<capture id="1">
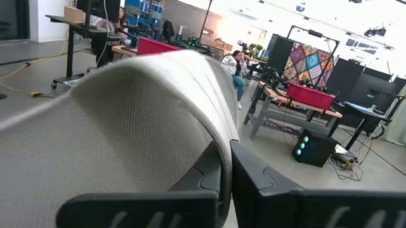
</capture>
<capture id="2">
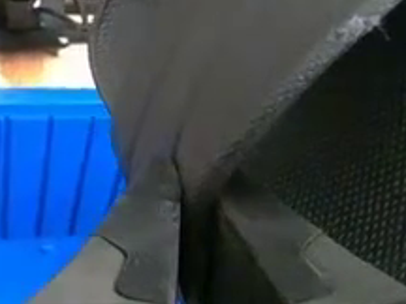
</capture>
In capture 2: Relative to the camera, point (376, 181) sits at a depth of 0.5 feet.
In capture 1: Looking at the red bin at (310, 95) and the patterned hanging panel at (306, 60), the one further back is the patterned hanging panel.
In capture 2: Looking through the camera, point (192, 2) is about 0.4 feet away.
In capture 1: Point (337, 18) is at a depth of 15.0 feet.
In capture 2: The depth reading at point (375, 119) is 0.5 feet.
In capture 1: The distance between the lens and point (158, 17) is 14.5 feet.
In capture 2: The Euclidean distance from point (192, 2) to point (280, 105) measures 0.1 feet.
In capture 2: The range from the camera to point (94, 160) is 1.7 feet.
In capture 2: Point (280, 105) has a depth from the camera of 0.3 feet.
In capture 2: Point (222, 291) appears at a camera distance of 0.3 feet.
